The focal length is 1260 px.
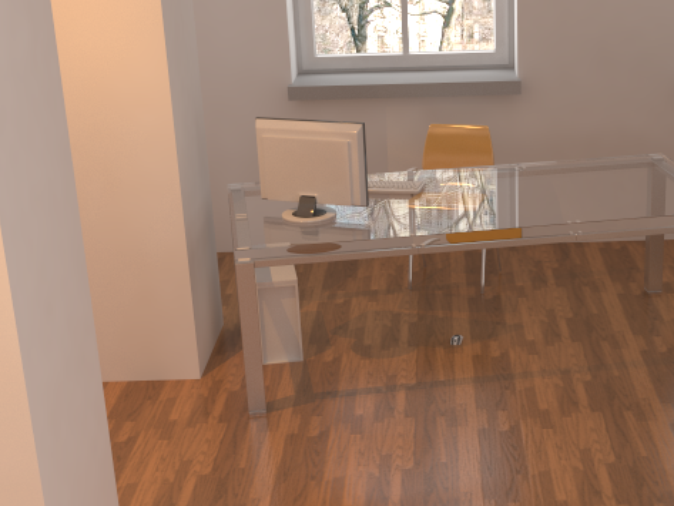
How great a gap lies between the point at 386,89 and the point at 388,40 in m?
2.19

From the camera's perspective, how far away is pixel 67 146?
3986 mm

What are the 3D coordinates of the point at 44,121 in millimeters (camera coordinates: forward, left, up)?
(3773, 838, 376)

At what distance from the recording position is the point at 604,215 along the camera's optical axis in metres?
5.47

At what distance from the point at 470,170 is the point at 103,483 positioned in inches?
111

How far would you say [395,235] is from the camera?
17.5ft

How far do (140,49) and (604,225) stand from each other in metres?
2.11

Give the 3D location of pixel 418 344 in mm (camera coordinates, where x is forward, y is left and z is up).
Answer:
(6159, -397, -446)

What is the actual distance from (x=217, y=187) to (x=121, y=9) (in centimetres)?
231

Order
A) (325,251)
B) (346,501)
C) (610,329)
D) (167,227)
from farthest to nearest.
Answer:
(610,329), (167,227), (325,251), (346,501)

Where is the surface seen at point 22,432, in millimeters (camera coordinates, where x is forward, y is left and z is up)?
(3548, 861, -495)

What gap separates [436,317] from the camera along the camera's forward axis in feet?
21.3

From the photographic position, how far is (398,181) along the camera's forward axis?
20.0ft

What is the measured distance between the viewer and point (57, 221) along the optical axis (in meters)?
3.85

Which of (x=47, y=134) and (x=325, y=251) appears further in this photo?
(x=325, y=251)

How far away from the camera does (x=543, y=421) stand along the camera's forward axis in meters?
5.26

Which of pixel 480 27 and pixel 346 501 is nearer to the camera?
pixel 346 501

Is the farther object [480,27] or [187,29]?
[480,27]

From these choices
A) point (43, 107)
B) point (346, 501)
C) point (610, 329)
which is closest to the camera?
point (43, 107)

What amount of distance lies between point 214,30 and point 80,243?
3.49m

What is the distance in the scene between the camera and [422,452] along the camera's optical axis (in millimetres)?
5054

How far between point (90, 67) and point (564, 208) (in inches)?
84.0

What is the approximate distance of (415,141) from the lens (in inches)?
293
